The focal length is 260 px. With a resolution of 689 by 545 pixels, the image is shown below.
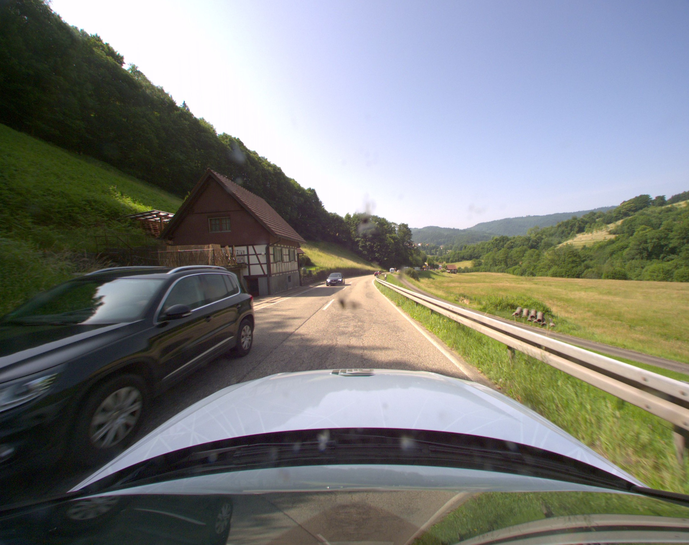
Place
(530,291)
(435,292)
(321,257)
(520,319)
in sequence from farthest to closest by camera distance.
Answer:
(530,291) > (321,257) > (435,292) > (520,319)

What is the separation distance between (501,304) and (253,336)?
45046 millimetres

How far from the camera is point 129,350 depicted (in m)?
2.57

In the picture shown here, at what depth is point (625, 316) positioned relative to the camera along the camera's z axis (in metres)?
42.8

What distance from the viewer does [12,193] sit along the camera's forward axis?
12433mm

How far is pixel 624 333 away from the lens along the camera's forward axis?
3539cm

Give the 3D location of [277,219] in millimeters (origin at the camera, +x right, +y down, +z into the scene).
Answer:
(-6395, -4566, 22986)

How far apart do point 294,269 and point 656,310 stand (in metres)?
60.9

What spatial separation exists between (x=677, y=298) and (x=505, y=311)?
4984 cm

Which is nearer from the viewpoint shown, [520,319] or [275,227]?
[275,227]

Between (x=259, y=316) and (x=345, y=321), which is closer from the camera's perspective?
(x=259, y=316)

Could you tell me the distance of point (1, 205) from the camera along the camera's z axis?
1152 centimetres

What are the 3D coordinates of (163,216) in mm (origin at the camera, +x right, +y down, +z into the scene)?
(-13683, -3953, 18942)

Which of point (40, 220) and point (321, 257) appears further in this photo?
point (321, 257)

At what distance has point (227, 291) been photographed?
14.8 ft

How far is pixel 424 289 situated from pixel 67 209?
57.5 meters

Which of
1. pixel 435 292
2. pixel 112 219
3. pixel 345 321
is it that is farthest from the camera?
pixel 435 292

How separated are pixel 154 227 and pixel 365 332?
66.4 ft

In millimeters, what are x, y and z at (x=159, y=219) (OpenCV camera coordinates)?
(-14794, -3952, 20137)

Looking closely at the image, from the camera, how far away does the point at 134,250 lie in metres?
16.1

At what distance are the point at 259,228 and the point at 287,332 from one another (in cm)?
1260

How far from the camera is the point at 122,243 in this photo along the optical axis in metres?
15.8

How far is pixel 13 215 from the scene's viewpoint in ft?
41.6
